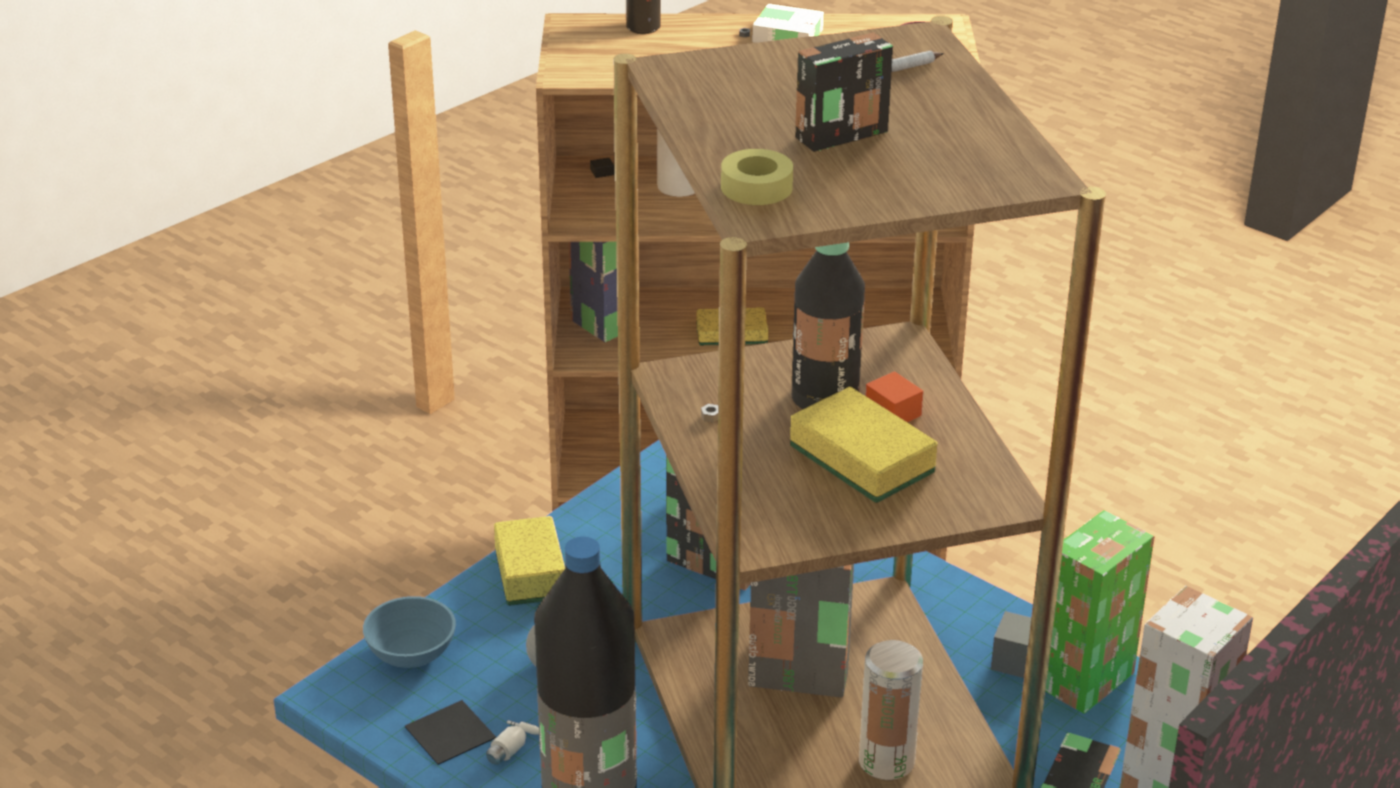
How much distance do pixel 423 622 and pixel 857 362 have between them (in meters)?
0.563

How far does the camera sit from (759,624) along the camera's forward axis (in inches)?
86.43

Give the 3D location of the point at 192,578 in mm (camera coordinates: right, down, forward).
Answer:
(-870, 316, 3892)

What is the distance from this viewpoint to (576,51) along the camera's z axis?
11.007 ft

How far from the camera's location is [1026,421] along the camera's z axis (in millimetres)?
4294

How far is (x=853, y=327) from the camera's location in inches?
79.98

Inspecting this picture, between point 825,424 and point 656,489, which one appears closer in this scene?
point 825,424

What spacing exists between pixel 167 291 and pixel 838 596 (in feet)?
9.232

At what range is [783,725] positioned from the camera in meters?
2.197

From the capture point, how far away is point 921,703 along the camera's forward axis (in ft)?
7.297

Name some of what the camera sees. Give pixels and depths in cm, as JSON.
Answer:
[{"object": "bowl", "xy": [409, 631], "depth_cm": 232.0}]

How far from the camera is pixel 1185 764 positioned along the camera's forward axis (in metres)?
1.442

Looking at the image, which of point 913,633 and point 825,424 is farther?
point 913,633

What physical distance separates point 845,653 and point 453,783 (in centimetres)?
39.5

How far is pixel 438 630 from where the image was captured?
7.584ft

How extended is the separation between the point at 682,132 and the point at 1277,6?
4329 millimetres

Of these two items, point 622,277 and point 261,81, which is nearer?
point 622,277

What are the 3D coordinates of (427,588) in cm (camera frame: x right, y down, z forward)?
(-46.5, 33.2, 387.4)
